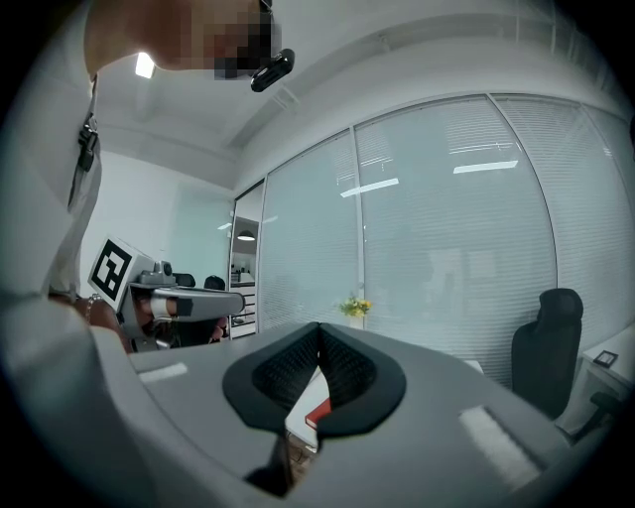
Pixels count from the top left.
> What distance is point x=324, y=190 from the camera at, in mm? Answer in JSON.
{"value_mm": 1080}
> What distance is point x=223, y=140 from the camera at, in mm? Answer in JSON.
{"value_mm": 2007}
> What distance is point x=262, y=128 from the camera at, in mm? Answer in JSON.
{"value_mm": 2031}
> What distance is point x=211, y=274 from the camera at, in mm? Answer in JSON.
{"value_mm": 1826}
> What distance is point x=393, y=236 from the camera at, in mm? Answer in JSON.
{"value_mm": 757}
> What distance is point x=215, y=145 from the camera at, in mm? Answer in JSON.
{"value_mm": 1945}
